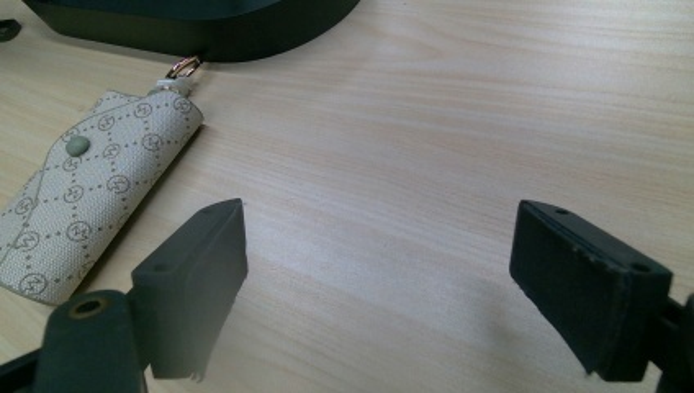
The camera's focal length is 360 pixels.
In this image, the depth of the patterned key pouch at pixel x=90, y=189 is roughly 0.154 meters.
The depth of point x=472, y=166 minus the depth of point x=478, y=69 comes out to -0.024 meters.
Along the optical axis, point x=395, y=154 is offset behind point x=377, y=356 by 0.038 meters.
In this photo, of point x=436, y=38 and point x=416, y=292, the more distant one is point x=436, y=38.
